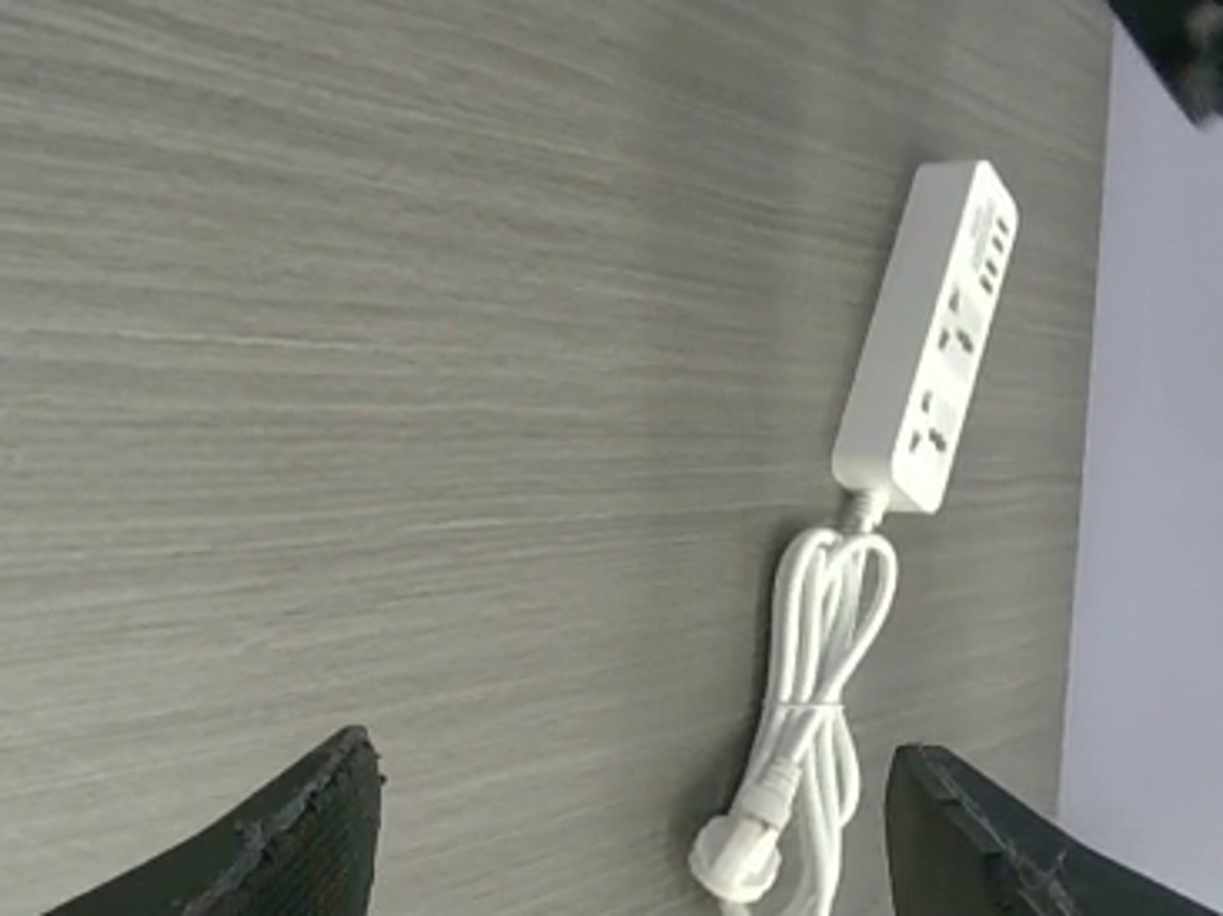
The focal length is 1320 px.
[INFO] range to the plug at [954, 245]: 57.9 centimetres.
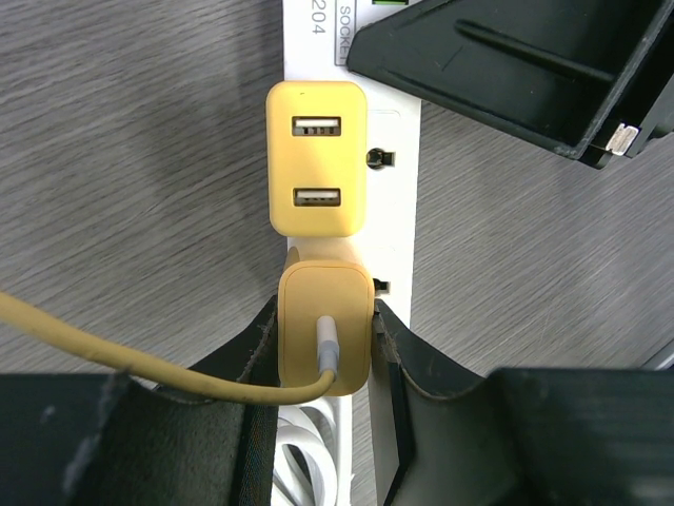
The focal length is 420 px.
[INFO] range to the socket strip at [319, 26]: 13.9 centimetres.
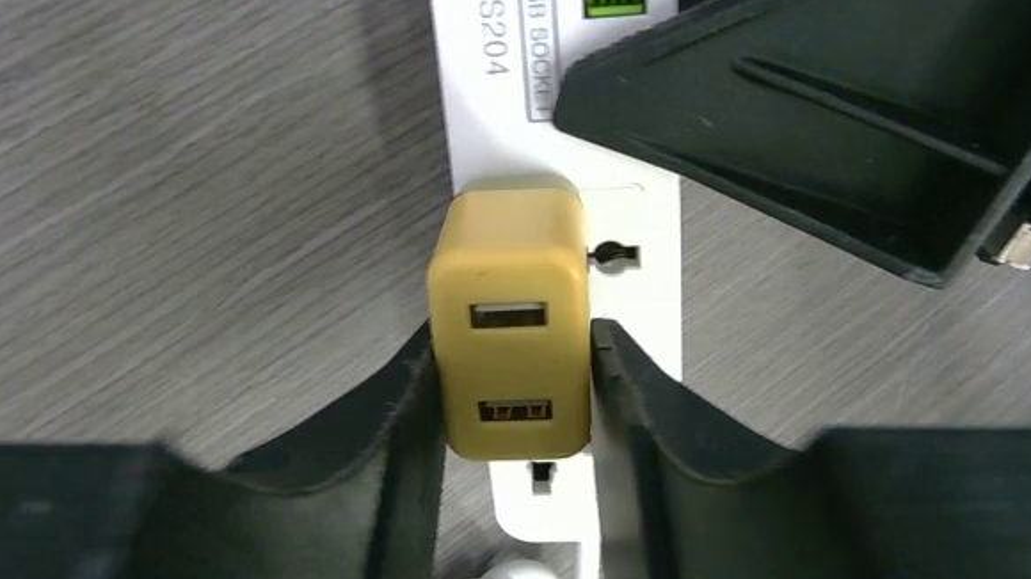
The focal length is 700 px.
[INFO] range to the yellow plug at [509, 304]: 11.6 centimetres.
